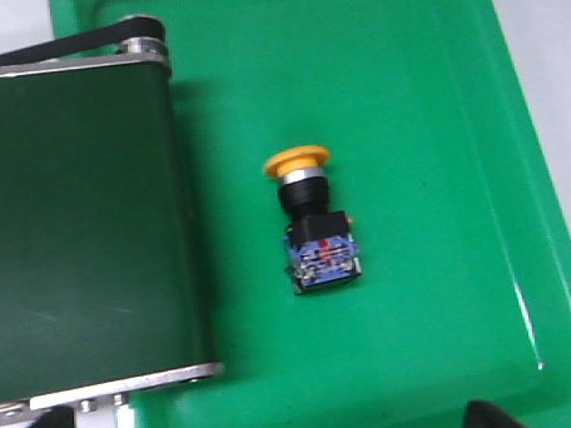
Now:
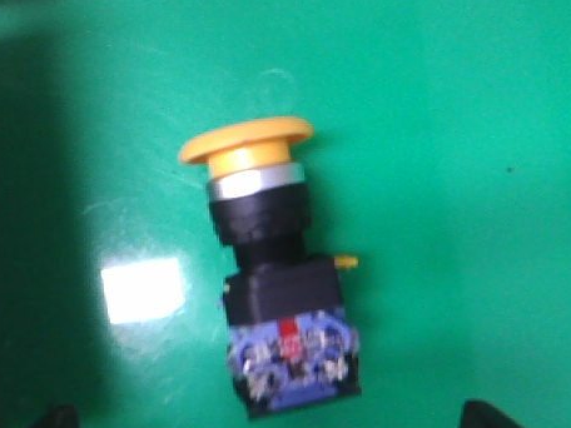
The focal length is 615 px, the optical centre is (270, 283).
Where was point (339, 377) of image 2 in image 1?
[348, 268]
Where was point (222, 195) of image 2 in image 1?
[286, 182]
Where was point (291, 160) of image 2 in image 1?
[318, 166]
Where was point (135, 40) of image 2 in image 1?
[229, 118]
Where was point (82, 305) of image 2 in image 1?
[204, 248]
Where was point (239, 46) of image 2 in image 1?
[282, 122]
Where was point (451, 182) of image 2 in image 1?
[395, 190]
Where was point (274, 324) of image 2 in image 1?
[316, 242]
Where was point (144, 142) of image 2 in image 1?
[234, 166]
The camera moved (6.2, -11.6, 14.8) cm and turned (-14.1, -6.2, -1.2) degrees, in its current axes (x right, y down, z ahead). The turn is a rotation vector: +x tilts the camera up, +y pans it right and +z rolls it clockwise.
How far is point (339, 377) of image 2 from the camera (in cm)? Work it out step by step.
Match in image 1: (348, 268)
Lens distortion: small
Corrected for the turn = (348, 268) rotated by (14.1, 6.2, 1.2) degrees = (423, 113)
Parallax in y = 113 - 377 = -264 px
Pixels from centre = 113 - 283 = -170 px
Depth = (focal length · move down - pixels from centre · move ahead) / parallax = (615 · (-11.6) - (-170) · 14.8) / (-264) = (-7134 - (-2516)) / (-264) = -4618 / (-264) = 17.5 cm
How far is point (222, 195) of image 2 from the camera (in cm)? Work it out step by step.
Match in image 1: (286, 182)
Lens distortion: small
Corrected for the turn = (286, 182) rotated by (14.1, 6.2, 1.2) degrees = (361, 16)
Parallax in y = 16 - 195 = -179 px
Pixels from centre = 16 - 283 = -267 px
Depth = (focal length · move down - pixels from centre · move ahead) / parallax = (615 · (-11.6) - (-267) · 14.8) / (-179) = (-7134 - (-3951.6)) / (-179) = -3182.4 / (-179) = 17.8 cm
